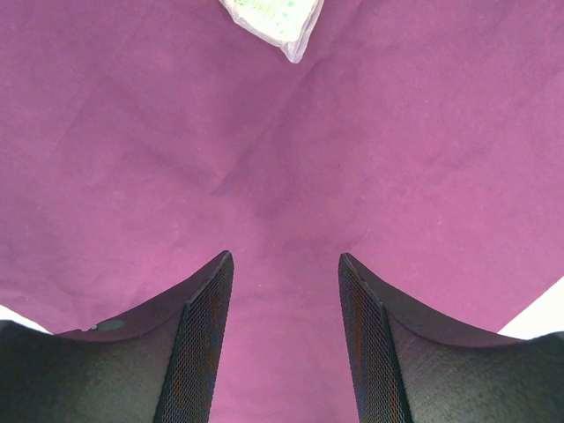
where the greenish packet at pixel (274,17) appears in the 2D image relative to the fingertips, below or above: Above.
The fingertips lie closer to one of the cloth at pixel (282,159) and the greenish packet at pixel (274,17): the cloth.
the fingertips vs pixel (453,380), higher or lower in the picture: Higher.
